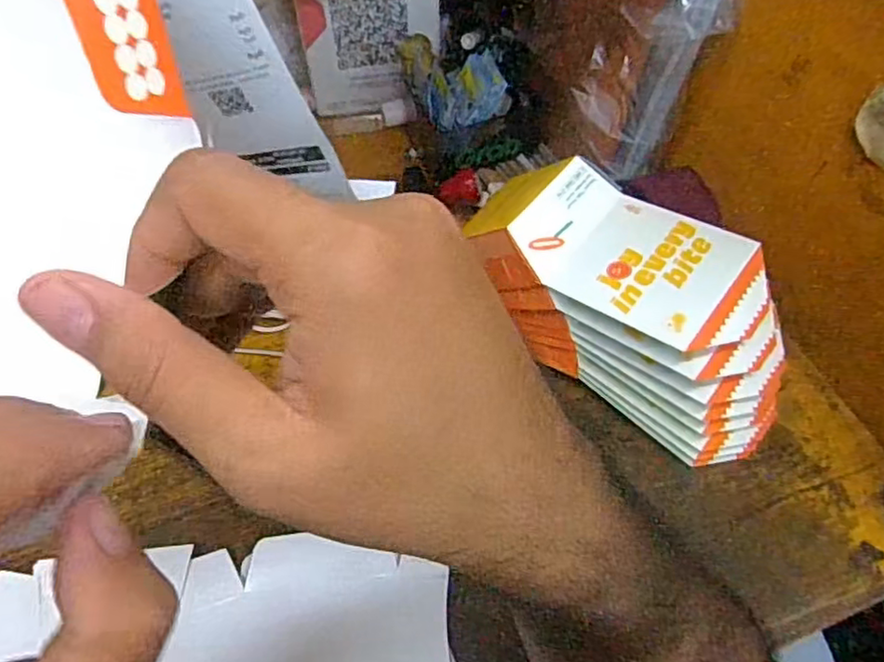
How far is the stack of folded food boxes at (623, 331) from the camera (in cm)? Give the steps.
Endpoints: (477, 211), (775, 418)
Actual span ~ 28.6 cm
Apparent span = sqrt((775 - 477)**2 + (418 - 211)**2) = 363 px
Focal length ~ 640 px
Depth = focal length * actual span / apparent span = 640 * 28.6 / 363 = 50.4 cm
